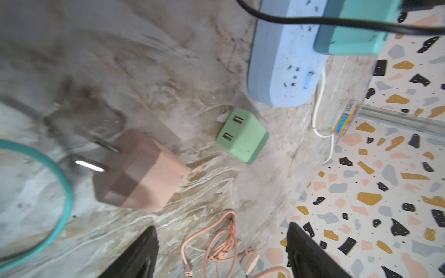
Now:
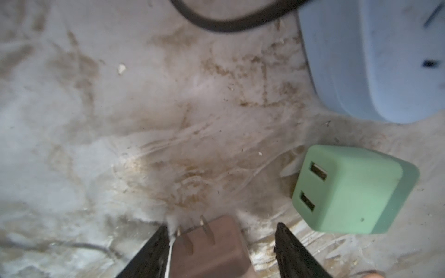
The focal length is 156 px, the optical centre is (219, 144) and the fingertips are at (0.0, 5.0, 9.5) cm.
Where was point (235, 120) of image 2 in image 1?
[211, 66]
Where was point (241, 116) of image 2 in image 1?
[214, 66]
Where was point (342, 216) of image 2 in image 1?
[242, 145]
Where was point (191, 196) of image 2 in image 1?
[161, 103]
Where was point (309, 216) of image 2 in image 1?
[227, 143]
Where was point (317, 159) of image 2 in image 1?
[238, 114]
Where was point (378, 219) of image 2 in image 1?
[252, 153]
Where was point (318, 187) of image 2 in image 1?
[236, 127]
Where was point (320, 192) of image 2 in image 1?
[237, 130]
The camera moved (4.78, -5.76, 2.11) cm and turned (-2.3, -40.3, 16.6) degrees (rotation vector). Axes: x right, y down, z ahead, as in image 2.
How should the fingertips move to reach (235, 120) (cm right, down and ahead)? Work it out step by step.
Match in image 1: (211, 66)
Lens distortion: small
Corrected for the turn = (211, 66) rotated by (2.3, 40.3, -16.6) degrees = (305, 31)
Parallax in y = 31 - 120 = -89 px
Pixels from centre = 31 - 144 = -113 px
Depth = (focal length * move down - pixels from centre * move ahead) / parallax = (156 * (-5.76) - (-113) * 2.11) / (-89) = (-898.56 - (-238.43)) / (-89) = -660.13 / (-89) = 7.4 cm
Right of the camera = (x - centre x) * depth / focal length = (235 - 219) * 7.4 / 156 = 0.8 cm
Down from the camera = (y - centre y) * depth / focal length = (120 - 144) * 7.4 / 156 = -1.1 cm
From the fingertips = (right, down, depth) - fingertips = (0.8, -1.1, 7.4) - (0.0, 5.0, 9.5) = (0.8, -6.1, -2.1) cm
Would the fingertips close on that exact spot? no
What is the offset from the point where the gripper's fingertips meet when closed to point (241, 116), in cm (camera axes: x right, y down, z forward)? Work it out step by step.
Match in image 1: (214, 66)
Lens distortion: small
Corrected for the turn = (214, 66) rotated by (2.3, 40.3, -16.6) degrees = (309, 28)
Parallax in y = 28 - 116 = -88 px
Pixels from centre = 28 - 144 = -116 px
Depth = (focal length * move down - pixels from centre * move ahead) / parallax = (156 * (-5.76) - (-116) * 2.11) / (-88) = (-898.56 - (-244.76)) / (-88) = -653.8 / (-88) = 7.4 cm
Right of the camera = (x - centre x) * depth / focal length = (241 - 219) * 7.4 / 156 = 1.0 cm
Down from the camera = (y - centre y) * depth / focal length = (116 - 144) * 7.4 / 156 = -1.3 cm
From the fingertips = (right, down, depth) - fingertips = (1.0, -1.3, 7.4) - (0.0, 5.0, 9.5) = (1.0, -6.3, -2.1) cm
Would the fingertips close on that exact spot? no
